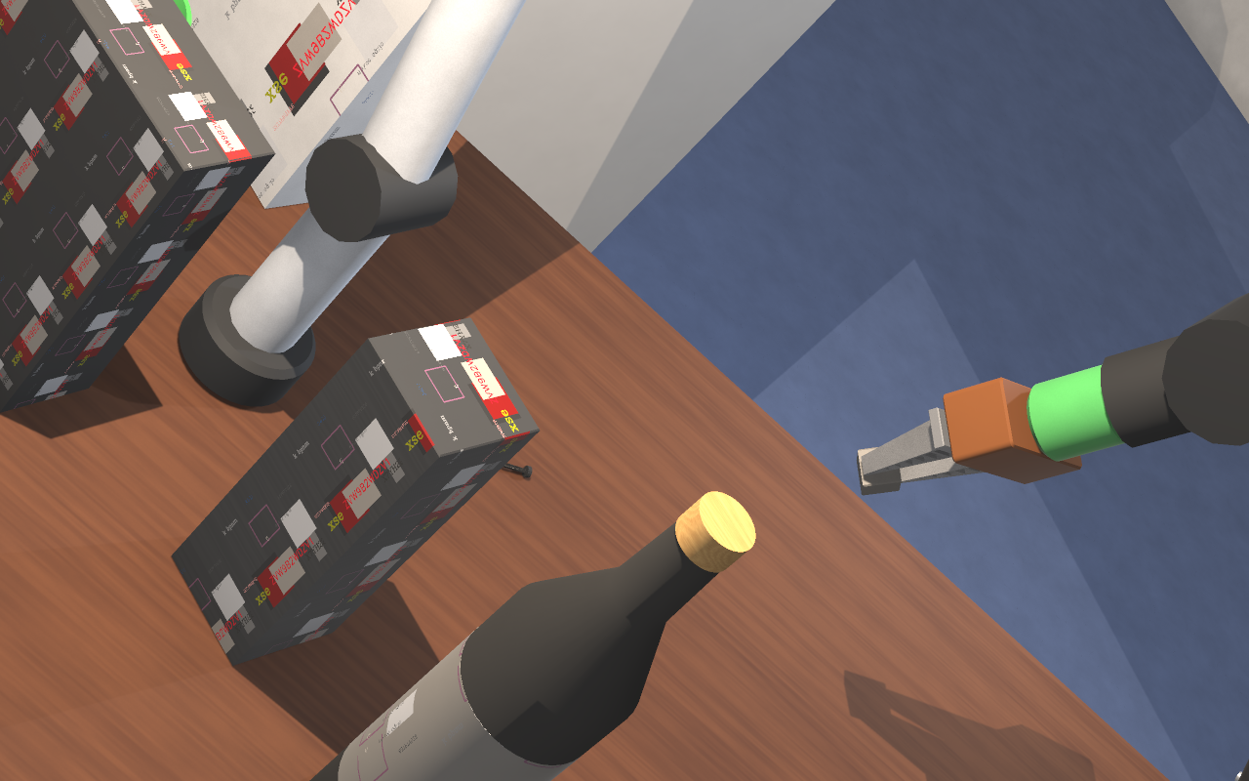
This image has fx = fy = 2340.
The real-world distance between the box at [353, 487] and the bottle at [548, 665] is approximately 14.3 cm.
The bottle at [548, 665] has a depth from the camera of 102.5 cm.
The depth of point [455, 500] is 114.0 cm.
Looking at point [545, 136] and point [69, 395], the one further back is point [545, 136].
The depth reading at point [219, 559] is 117.3 cm.
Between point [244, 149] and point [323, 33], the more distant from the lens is point [323, 33].
